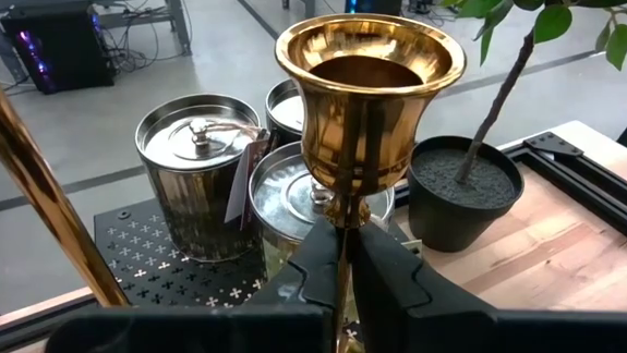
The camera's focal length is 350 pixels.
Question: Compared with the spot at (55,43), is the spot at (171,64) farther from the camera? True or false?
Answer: True.

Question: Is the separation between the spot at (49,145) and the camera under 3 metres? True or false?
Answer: True.

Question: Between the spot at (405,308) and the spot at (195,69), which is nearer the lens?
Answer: The spot at (405,308).

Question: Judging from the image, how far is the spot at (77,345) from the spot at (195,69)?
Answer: 2.59 metres.

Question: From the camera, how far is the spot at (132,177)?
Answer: 1.68 metres.

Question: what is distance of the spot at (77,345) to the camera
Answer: 0.03 metres.

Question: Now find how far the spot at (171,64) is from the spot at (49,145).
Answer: 1.00 metres.

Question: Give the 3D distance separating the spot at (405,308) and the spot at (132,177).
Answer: 1.85 metres.

